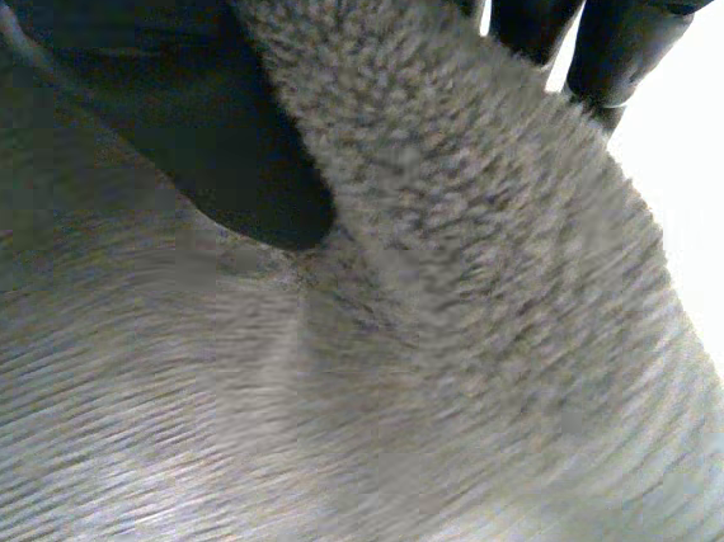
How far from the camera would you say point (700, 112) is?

Roughly 53.2 cm

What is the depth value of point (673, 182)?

Roughly 44.2 cm

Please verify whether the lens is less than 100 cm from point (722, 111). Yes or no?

Yes

